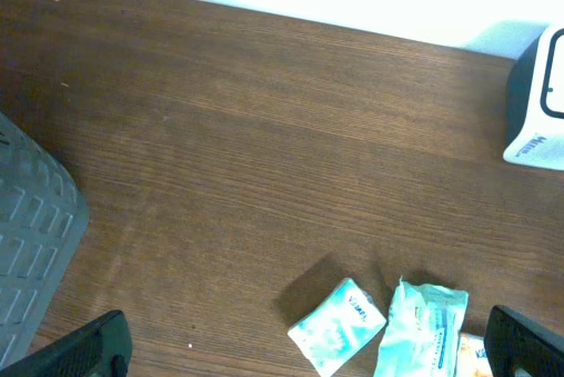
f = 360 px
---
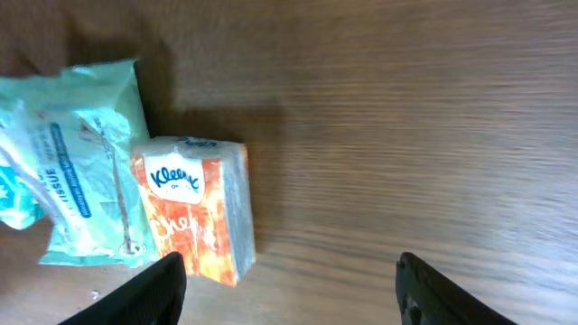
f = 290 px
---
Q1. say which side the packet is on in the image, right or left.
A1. Left.

